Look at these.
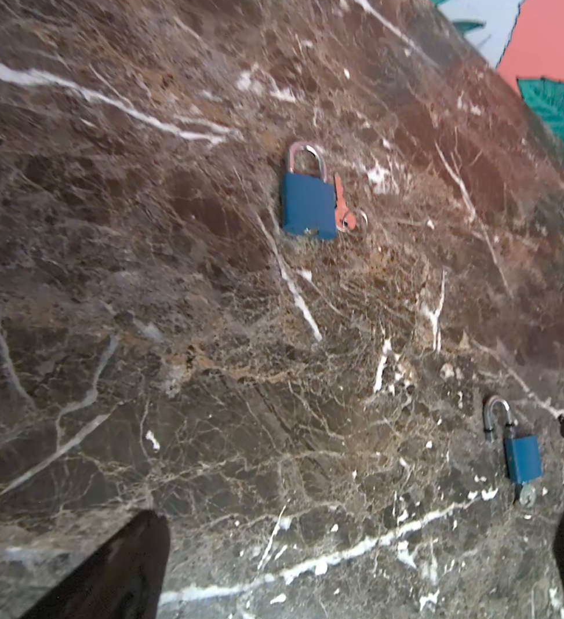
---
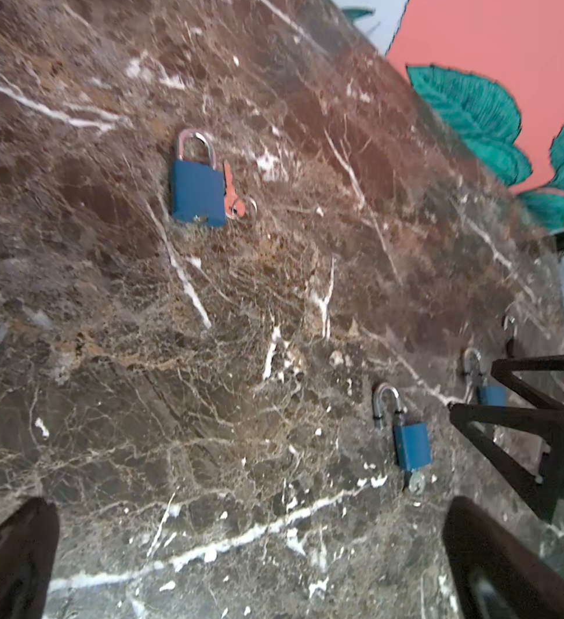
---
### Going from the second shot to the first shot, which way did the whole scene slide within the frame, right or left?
right

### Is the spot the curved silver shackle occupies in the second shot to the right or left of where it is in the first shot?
left

